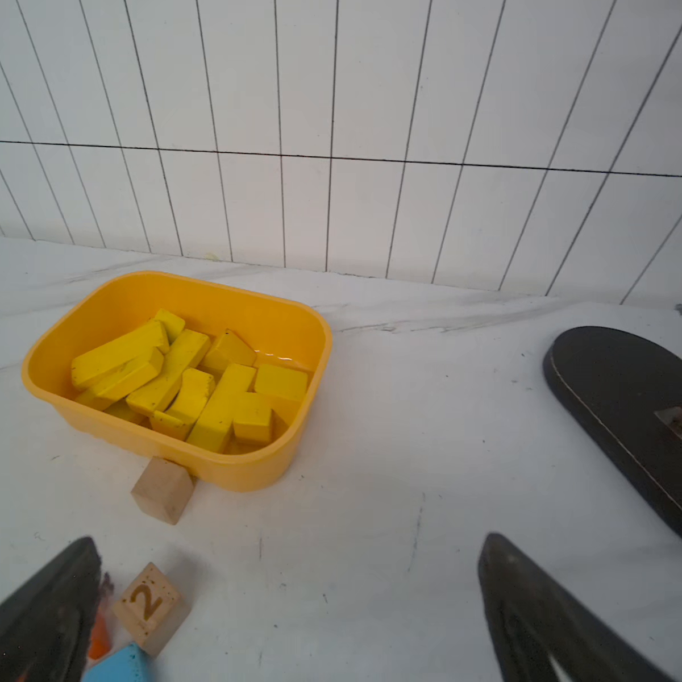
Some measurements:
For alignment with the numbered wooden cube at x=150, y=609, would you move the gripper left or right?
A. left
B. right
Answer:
A. left
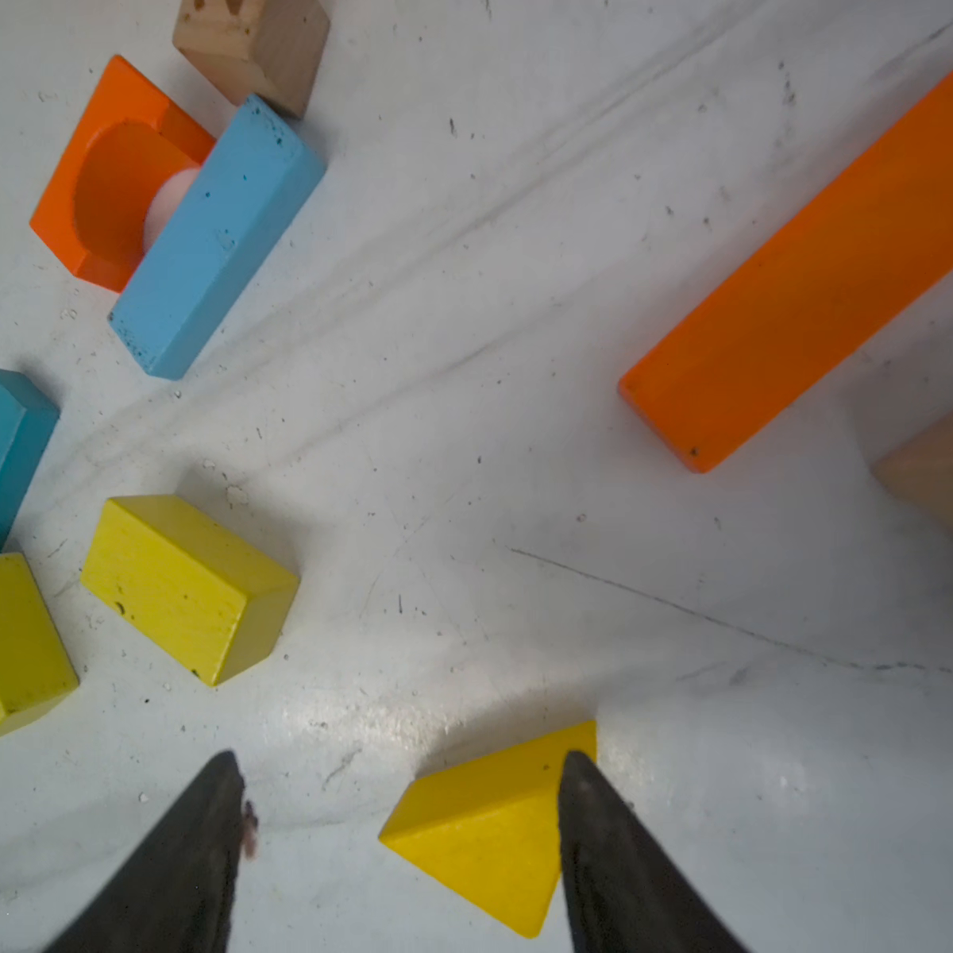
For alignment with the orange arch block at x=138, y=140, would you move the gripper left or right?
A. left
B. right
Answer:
A. left
